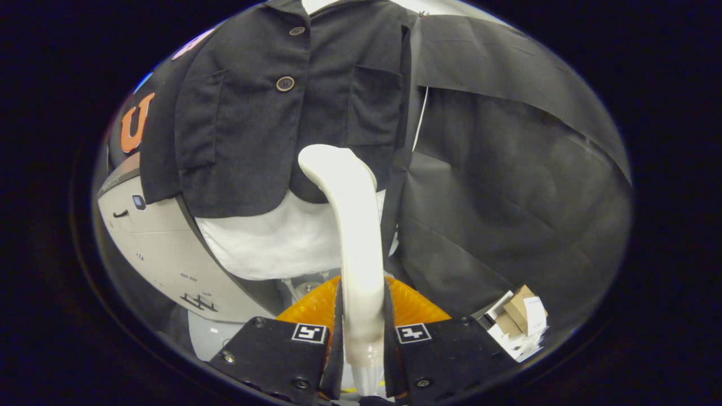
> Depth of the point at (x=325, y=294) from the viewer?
0.110 meters.
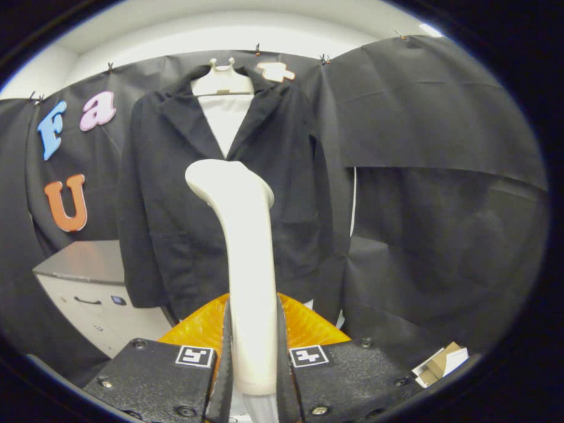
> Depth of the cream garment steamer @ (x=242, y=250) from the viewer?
0.125 meters.
